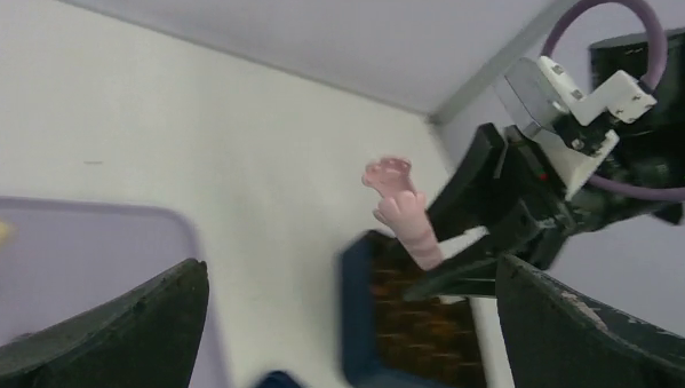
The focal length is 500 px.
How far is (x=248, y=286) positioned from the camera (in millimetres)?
518

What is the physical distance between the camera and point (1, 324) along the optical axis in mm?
364

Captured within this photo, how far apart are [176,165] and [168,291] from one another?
0.461 meters

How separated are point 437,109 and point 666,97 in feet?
2.637

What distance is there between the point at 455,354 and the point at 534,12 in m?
0.680

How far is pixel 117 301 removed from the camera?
4.26 inches

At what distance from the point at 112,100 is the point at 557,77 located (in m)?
0.476

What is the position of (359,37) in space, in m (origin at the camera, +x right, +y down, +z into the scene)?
(0.029, -0.265, 0.842)

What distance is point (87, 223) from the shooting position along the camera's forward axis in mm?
449

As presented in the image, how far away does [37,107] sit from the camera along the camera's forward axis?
0.491 m

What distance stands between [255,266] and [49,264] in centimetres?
19.6

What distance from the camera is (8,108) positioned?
0.471m

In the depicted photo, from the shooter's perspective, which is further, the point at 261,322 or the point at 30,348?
the point at 261,322

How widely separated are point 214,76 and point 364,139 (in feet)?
0.869

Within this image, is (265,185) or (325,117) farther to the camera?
(325,117)

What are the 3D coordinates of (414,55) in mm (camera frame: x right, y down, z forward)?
(134, -257, 922)

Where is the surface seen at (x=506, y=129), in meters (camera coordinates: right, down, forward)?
(0.103, -0.040, 0.308)

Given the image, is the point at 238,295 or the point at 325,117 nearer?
the point at 238,295

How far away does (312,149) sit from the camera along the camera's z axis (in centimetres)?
72.4

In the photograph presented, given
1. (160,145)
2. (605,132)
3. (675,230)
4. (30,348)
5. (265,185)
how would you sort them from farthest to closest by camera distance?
1. (675,230)
2. (265,185)
3. (160,145)
4. (605,132)
5. (30,348)

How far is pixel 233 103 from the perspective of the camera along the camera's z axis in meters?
0.675

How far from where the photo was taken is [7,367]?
7.2 centimetres

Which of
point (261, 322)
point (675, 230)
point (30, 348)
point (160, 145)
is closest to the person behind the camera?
point (30, 348)
